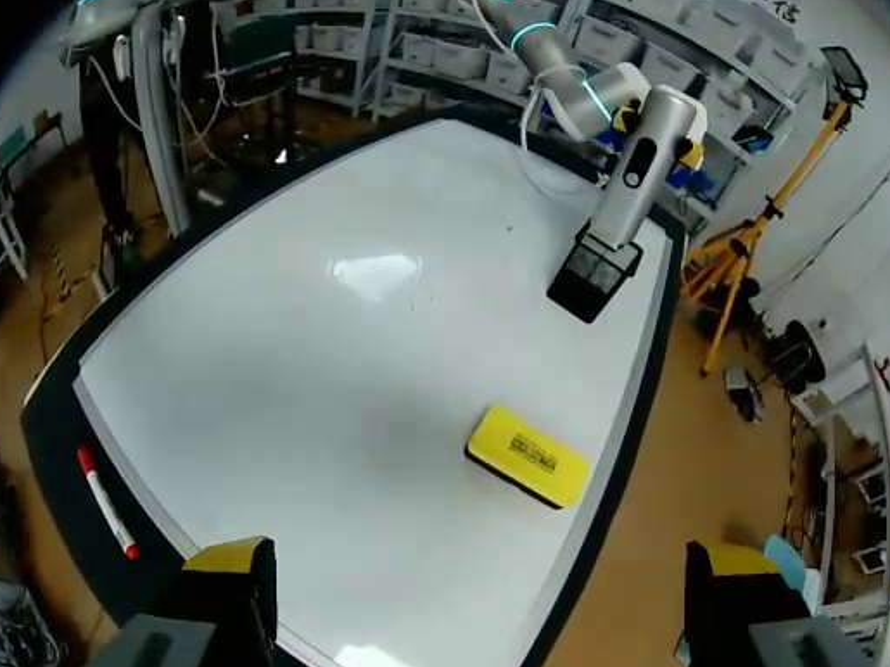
lens-to-yellow eraser at (515, 450) distance: 0.313m
longest extent of the yellow eraser at (515, 450): 0.110m
